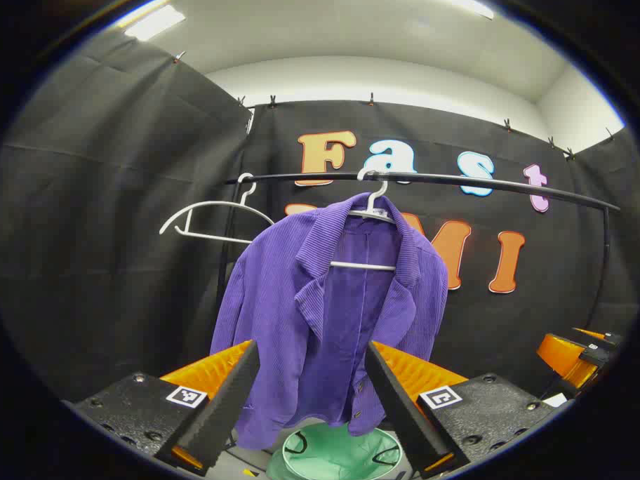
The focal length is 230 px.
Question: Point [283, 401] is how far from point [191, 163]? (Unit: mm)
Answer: roughly 991 millimetres

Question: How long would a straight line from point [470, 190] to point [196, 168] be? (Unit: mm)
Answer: roughly 1183 millimetres

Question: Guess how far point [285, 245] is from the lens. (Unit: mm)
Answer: roughly 341 millimetres

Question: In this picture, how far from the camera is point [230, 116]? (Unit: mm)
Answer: roughly 983 millimetres

